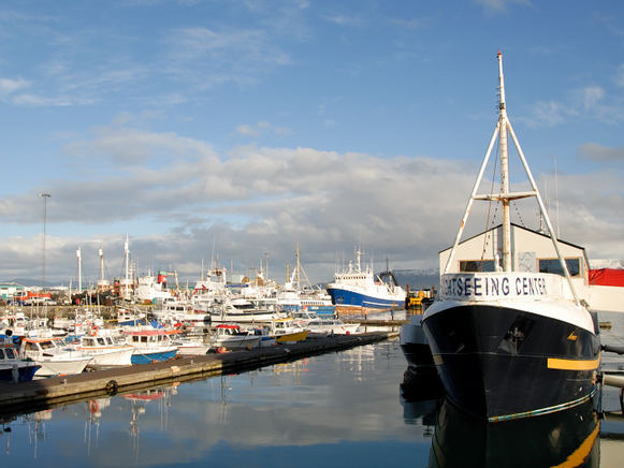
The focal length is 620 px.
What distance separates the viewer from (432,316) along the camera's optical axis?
20.8 meters

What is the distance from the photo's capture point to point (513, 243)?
1221 inches

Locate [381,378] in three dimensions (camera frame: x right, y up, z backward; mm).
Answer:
(4125, -8596, -36907)

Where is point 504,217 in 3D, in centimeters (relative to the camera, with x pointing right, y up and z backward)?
(739, 63, -2438)

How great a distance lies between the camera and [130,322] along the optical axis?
6116cm

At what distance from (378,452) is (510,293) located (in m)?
6.32

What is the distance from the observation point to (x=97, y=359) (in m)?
37.3

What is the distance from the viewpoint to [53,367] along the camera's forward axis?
3319 cm

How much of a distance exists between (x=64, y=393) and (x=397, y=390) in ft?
53.8

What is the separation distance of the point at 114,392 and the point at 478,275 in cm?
1941

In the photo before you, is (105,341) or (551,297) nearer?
(551,297)

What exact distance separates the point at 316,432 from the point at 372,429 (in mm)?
2054

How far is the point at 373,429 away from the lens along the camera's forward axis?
73.2ft

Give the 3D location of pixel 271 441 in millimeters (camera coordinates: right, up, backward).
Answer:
(-1360, -6903, -20356)

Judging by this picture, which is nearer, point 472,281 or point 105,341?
point 472,281

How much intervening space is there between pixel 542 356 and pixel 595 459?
3.18 meters

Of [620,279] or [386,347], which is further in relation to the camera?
[386,347]

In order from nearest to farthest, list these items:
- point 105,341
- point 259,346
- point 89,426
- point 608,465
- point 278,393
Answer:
1. point 608,465
2. point 89,426
3. point 278,393
4. point 105,341
5. point 259,346

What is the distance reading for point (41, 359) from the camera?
3340 centimetres

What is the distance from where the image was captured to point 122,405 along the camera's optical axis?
2691 centimetres

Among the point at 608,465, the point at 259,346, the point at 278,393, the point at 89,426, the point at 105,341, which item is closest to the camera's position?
the point at 608,465

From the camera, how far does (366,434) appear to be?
21507 millimetres

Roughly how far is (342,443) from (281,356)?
1191 inches
